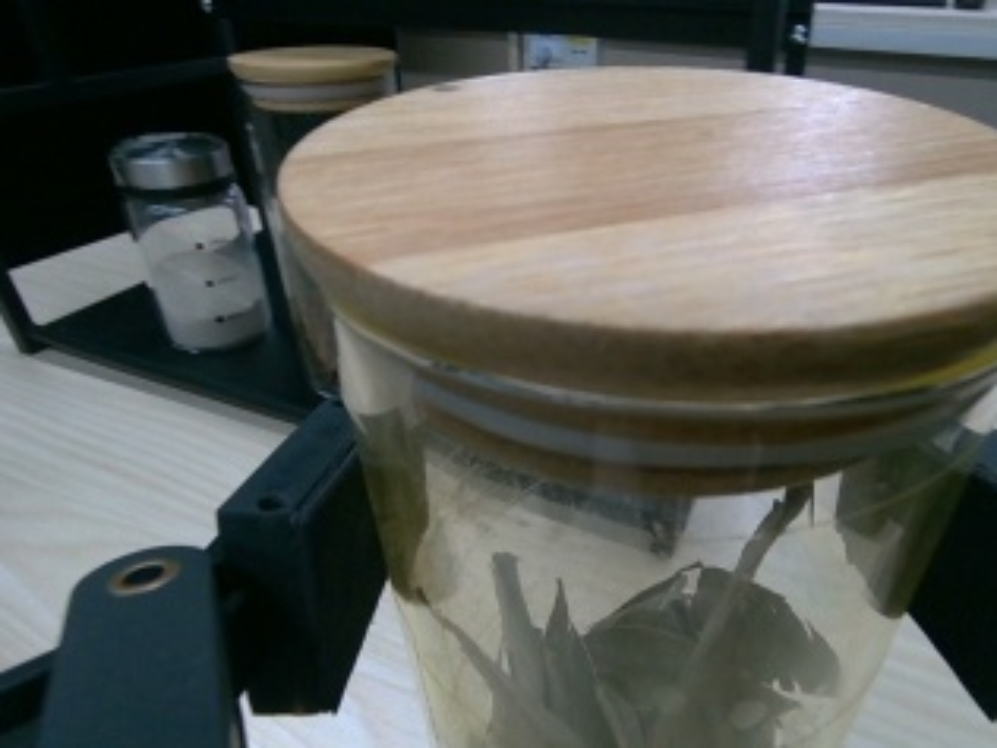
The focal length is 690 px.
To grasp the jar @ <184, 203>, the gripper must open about 5.3 centimeters.
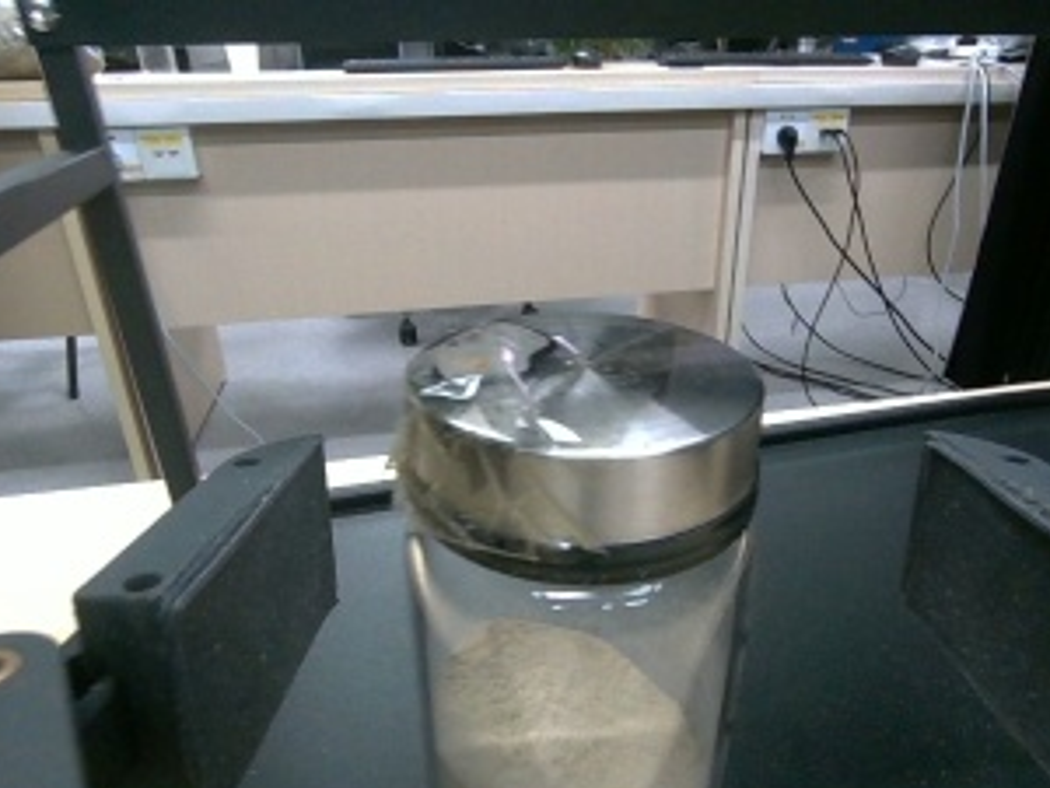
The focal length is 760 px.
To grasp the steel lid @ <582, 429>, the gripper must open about 5.0 centimeters.
